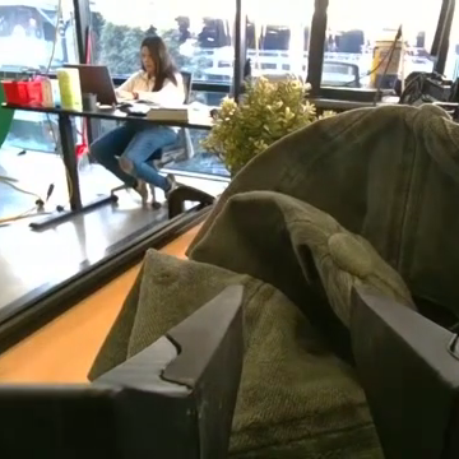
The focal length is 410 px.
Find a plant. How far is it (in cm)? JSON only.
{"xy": [274, 112], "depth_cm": 52.9}
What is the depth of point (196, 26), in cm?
349.1
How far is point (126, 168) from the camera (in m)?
3.135
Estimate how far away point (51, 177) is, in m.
3.416
